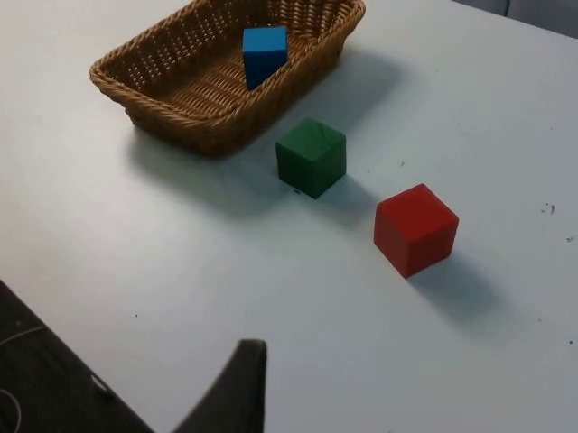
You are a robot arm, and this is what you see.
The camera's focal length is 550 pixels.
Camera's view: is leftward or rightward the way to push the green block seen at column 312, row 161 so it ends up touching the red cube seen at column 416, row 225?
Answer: rightward
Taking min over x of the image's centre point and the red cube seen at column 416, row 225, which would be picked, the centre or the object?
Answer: the centre
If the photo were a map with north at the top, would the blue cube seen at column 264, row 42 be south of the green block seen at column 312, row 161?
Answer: no
